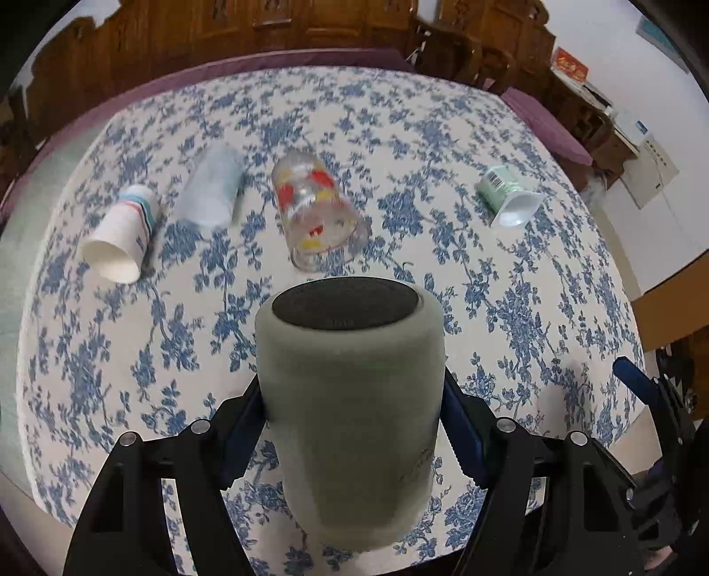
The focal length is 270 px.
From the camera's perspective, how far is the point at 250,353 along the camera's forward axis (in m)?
0.205

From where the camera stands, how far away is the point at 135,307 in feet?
0.662

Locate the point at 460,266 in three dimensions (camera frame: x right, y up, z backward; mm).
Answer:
(109, 36, -263)

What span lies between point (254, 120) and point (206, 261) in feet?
0.817

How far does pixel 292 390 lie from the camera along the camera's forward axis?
0.250ft

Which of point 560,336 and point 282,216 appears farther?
point 560,336

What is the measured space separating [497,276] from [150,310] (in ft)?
1.160

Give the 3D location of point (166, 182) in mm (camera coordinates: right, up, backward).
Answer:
(-239, 151, -262)

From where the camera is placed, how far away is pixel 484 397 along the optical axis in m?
0.214

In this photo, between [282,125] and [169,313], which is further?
[282,125]

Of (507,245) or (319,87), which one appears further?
(319,87)

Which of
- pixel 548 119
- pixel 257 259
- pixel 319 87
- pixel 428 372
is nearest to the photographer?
pixel 428 372

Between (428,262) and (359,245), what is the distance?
0.069 m

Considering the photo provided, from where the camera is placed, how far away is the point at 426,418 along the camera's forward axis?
0.082 m

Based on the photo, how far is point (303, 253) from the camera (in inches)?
9.57

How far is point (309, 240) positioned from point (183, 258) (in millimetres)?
129

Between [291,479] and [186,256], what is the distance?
0.743 feet

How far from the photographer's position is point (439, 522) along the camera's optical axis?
16.7 cm

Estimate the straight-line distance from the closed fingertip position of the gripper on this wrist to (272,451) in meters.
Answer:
0.113

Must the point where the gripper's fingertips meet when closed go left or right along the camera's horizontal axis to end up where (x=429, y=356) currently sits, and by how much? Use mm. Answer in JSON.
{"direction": "right", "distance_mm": 23}

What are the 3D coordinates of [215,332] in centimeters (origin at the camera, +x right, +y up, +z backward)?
(-11.6, -2.7, -20.7)

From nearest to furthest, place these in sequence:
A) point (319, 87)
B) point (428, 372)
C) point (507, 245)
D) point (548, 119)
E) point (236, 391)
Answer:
point (428, 372) < point (236, 391) < point (507, 245) < point (319, 87) < point (548, 119)

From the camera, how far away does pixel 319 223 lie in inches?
7.61

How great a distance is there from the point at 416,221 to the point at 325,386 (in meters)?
0.243

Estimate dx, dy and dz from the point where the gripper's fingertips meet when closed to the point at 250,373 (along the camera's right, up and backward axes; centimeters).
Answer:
(-8.2, -2.3, -6.9)

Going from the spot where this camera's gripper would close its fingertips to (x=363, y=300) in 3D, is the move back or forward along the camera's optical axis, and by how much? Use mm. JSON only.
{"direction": "back", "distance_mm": 38}

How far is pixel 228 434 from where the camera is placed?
69mm
